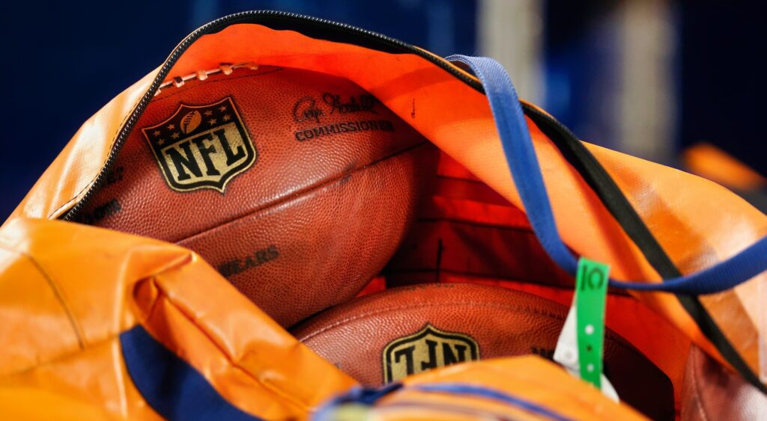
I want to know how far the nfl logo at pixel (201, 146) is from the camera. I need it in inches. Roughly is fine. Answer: Approx. 25in
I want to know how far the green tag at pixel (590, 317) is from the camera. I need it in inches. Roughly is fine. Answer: Approx. 23in
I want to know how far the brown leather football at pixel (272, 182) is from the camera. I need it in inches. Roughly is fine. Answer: Approx. 26in
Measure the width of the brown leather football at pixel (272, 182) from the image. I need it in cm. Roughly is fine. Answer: Approx. 16cm
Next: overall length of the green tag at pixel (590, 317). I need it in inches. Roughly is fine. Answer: Approx. 3in
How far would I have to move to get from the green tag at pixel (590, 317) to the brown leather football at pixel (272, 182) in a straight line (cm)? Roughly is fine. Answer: Approx. 23cm
